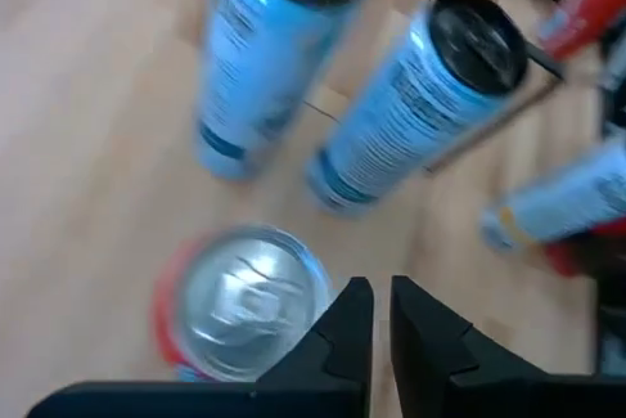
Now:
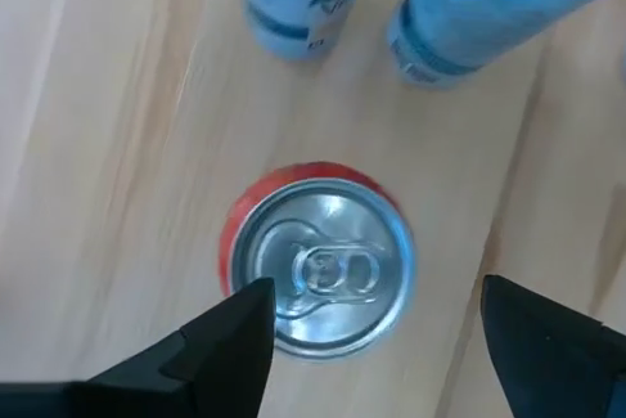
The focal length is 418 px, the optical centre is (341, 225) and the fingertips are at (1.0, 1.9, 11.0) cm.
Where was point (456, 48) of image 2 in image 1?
[360, 176]
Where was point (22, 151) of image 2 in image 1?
out of view
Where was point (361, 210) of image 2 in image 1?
[290, 257]
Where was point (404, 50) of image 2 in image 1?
[320, 183]
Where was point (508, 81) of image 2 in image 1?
[397, 220]
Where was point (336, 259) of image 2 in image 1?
[268, 292]
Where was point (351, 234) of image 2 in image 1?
[282, 275]
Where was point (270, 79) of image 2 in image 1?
[204, 190]
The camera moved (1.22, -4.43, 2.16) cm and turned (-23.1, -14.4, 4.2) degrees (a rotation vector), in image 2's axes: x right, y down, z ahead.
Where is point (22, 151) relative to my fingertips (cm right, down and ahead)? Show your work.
Match in image 1: out of view, so can't triangulate
Depth by eye ~ 25.5 cm
Right of the camera ~ -19.7 cm
Down from the camera ~ -4.6 cm
From the fingertips = (right, down, depth) - fingertips = (-19.7, -4.6, 25.5) - (1.0, 1.9, 11.0) = (-20.7, -6.5, 14.5) cm
Between the fingers? no
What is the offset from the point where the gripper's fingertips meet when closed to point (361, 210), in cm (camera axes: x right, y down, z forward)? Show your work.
Match in image 1: (290, 257)
Lens distortion: small
With the camera's turn undone = (290, 257) rotated by (23.1, 14.4, -4.2) degrees = (393, 82)
Disparity in y = 82 - 210 = -128 px
Pixels from centre = 82 - 225 = -143 px
Depth = (focal length * move down - pixels from centre * move ahead) / disparity = (418 * (-4.43) - (-143) * 2.16) / (-128) = (-1851.74 - (-308.88)) / (-128) = -1542.86 / (-128) = 12.1 cm
Right of the camera = (x - centre x) * depth / focal length = (361 - 341) * 12.1 / 418 = 0.6 cm
Down from the camera = (y - centre y) * depth / focal length = (210 - 225) * 12.1 / 418 = -0.4 cm
From the fingertips = (right, down, depth) - fingertips = (0.6, -0.4, 12.1) - (1.0, 1.9, 11.0) = (-0.4, -2.3, 1.1) cm
Between the fingers? no
